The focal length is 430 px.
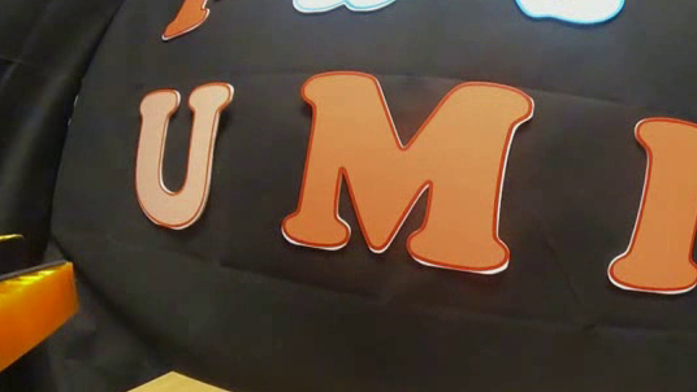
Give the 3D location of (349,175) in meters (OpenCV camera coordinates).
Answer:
(0.000, -0.034, 0.632)

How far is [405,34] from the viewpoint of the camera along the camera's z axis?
24.15 inches

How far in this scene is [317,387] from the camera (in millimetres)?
716

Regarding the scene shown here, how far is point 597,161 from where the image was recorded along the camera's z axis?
1.691ft

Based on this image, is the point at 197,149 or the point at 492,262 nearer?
the point at 492,262

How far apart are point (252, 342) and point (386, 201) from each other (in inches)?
15.87

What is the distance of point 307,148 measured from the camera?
657 millimetres

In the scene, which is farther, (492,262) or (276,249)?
(276,249)

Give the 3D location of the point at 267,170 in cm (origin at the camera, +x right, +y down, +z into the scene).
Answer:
(-13.7, -4.9, 68.8)

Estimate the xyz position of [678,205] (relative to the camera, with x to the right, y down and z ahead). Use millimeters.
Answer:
(471, 1, 475)

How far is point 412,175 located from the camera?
0.599 m

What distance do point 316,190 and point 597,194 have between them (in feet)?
1.374

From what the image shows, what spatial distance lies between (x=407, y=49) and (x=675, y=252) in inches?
21.38

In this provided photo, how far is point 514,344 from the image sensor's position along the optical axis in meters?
0.579

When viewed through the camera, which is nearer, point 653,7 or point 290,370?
point 653,7

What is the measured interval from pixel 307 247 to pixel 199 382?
489 millimetres

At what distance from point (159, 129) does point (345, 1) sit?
43.4 cm

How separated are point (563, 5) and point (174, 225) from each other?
791 mm

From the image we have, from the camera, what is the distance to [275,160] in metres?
0.682

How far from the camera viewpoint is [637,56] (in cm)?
49.4

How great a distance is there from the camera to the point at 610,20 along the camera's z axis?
510 mm
